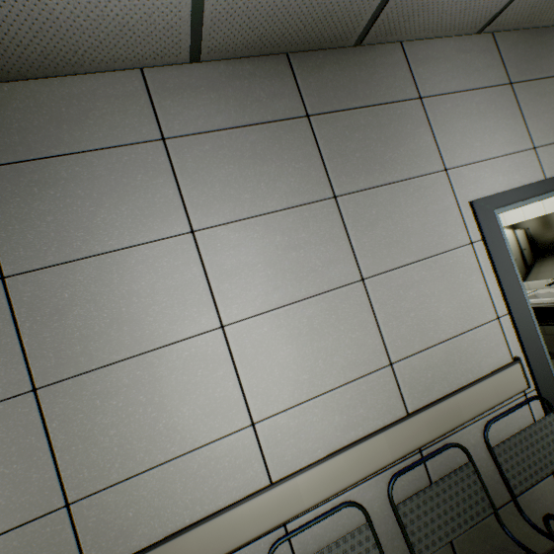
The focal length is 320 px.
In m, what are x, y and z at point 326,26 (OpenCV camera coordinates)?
(0.26, -1.33, 1.72)

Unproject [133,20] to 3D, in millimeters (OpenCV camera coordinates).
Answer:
(-600, -1069, 1310)

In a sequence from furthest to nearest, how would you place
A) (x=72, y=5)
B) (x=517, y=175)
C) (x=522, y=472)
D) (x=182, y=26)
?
(x=517, y=175) > (x=522, y=472) > (x=182, y=26) > (x=72, y=5)

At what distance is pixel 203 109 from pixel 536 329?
7.91 ft

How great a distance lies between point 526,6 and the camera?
216 cm

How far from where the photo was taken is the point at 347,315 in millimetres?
1718

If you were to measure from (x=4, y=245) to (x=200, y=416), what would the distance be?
1131 mm

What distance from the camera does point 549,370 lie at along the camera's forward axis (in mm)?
2044

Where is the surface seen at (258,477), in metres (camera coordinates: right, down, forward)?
(-0.09, 0.95, 1.47)

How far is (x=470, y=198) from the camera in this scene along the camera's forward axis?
2080 millimetres

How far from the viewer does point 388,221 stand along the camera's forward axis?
1.88m

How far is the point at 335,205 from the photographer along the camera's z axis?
1790mm

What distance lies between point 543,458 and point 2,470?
106 inches

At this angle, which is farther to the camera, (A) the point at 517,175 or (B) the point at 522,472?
(A) the point at 517,175

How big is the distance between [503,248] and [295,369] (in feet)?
5.12

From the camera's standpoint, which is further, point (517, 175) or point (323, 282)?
point (517, 175)

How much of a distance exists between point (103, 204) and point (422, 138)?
1889 mm

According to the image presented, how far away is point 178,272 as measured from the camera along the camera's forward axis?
4.90 ft

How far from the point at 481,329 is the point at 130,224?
81.3 inches

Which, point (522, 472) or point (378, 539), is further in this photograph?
point (522, 472)

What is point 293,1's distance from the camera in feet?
4.92

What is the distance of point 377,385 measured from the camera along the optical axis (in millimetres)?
1714

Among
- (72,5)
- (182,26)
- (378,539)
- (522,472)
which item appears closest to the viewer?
(72,5)
